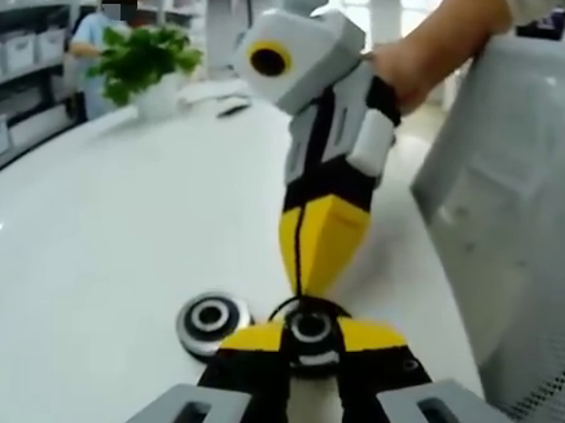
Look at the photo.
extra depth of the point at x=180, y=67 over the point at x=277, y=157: 12 in
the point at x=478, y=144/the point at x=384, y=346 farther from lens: the point at x=478, y=144
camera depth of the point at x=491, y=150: 7 in
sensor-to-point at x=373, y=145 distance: 5 in
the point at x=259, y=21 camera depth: 5 in
